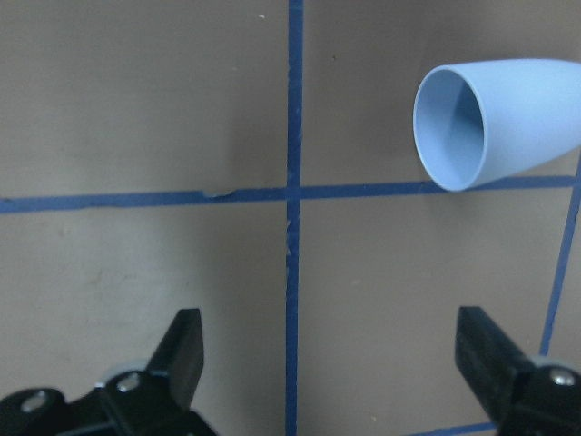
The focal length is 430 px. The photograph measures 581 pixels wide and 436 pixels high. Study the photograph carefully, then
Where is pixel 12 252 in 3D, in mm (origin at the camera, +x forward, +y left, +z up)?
(278, 188, -24)

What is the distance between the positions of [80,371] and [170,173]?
0.16 meters

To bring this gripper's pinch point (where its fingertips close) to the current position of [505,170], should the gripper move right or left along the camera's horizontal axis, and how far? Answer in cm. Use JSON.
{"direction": "right", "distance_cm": 11.4}

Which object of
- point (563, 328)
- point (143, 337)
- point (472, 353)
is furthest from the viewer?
point (563, 328)

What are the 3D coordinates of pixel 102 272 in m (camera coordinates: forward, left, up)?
(0.293, 0.135, -0.038)

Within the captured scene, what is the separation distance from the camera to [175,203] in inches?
11.36

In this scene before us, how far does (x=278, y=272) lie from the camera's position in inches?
12.50

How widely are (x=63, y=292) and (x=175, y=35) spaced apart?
0.19 m

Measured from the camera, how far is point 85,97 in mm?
259

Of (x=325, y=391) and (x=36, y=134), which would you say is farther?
(x=325, y=391)

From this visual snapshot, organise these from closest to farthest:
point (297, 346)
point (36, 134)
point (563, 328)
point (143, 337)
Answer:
point (36, 134)
point (143, 337)
point (297, 346)
point (563, 328)

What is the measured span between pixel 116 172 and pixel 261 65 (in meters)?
0.12

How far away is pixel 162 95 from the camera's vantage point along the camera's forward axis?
10.52 inches

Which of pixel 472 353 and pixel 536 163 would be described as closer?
pixel 472 353

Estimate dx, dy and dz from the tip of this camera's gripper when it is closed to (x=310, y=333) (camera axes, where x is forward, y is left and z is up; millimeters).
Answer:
(179, 1, -55)

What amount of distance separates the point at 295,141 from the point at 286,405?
0.22m

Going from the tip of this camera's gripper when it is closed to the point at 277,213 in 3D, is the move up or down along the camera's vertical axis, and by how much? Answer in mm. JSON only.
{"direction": "up", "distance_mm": 41}

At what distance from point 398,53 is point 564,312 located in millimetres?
279

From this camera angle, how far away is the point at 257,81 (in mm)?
275

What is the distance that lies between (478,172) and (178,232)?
0.648 ft

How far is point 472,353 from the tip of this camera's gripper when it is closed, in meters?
0.05

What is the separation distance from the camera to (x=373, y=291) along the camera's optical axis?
0.34 meters

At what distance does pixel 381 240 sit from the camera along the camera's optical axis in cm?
32.6

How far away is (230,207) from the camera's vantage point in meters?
0.30

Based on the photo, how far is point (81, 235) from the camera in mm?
283

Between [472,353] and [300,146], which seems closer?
[472,353]

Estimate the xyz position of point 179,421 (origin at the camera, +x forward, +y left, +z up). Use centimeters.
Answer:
(7.9, 2.2, -3.8)
